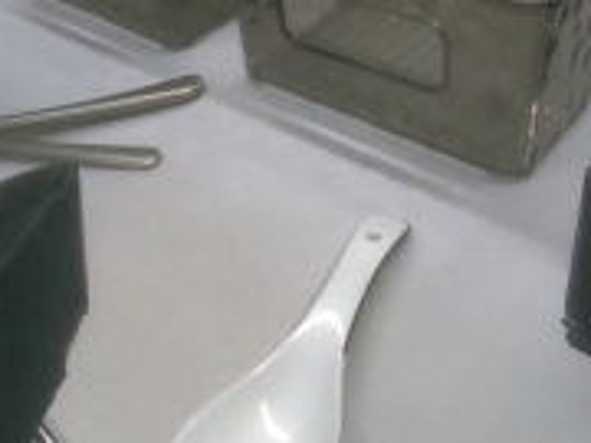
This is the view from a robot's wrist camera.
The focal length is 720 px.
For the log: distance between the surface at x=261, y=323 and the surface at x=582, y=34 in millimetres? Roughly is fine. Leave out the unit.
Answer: 160
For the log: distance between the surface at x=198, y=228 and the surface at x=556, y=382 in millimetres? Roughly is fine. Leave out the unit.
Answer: 139
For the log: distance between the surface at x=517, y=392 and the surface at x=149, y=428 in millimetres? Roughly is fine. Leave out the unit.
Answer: 111
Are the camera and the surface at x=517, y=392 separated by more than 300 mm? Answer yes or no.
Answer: no
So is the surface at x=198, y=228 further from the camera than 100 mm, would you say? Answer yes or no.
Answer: yes
